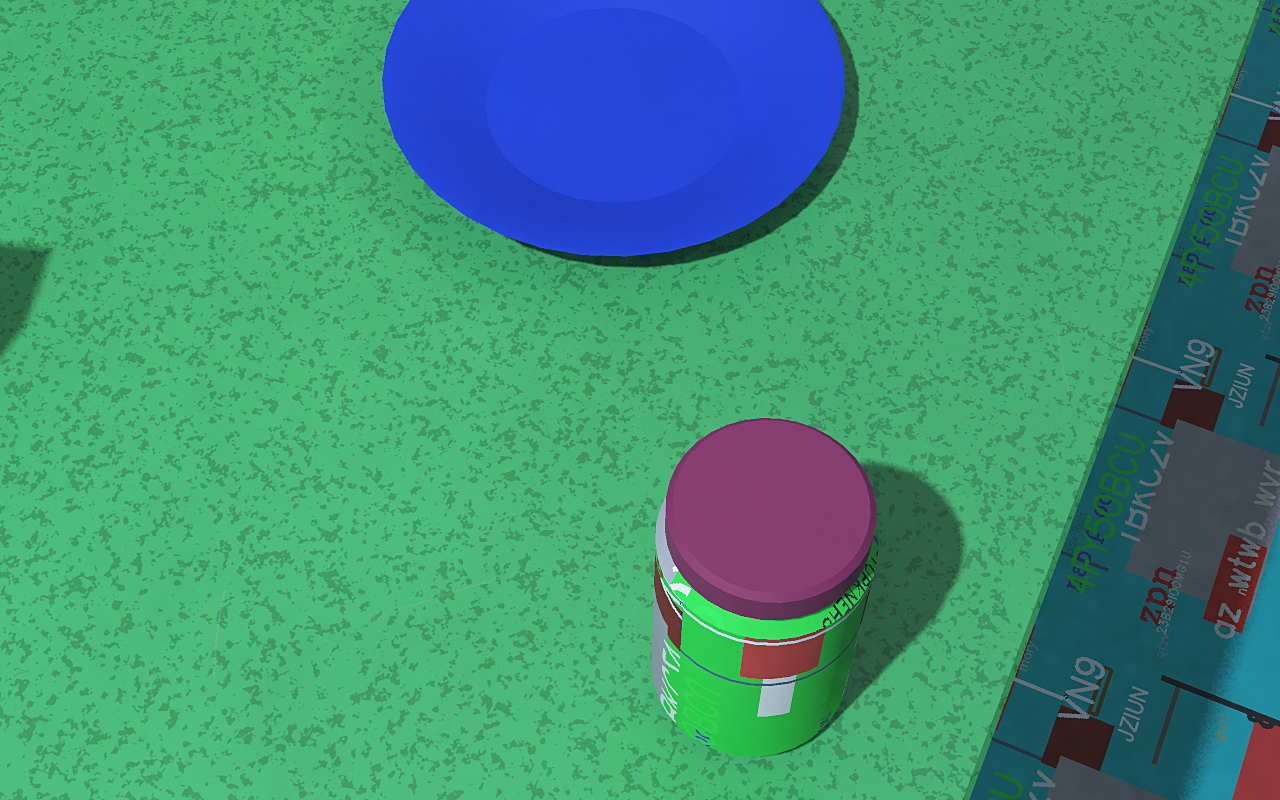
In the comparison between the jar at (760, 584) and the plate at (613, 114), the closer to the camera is the jar.
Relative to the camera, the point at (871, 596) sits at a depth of 641 millimeters.
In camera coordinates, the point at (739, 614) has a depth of 525 millimeters.
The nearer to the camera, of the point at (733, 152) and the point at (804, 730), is the point at (804, 730).
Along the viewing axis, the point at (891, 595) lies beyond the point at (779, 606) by 124 millimeters.
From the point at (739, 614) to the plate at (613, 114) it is 287 millimeters.
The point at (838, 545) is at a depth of 523 millimeters.
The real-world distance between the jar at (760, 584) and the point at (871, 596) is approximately 134 millimeters.
